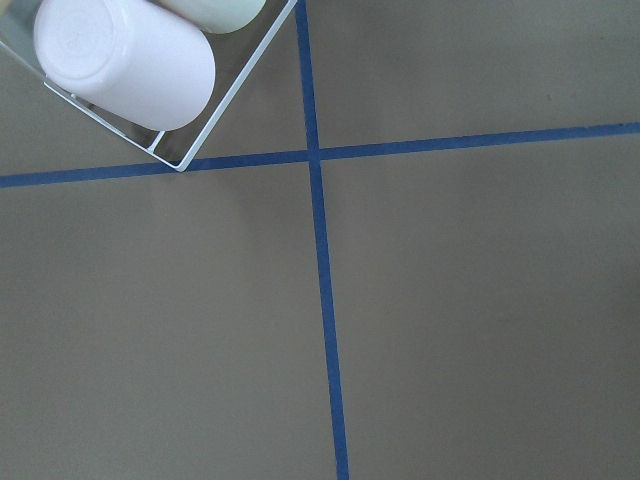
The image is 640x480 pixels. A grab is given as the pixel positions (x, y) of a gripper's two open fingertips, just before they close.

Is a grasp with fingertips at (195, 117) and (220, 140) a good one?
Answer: Yes

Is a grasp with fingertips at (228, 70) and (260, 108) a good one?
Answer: No

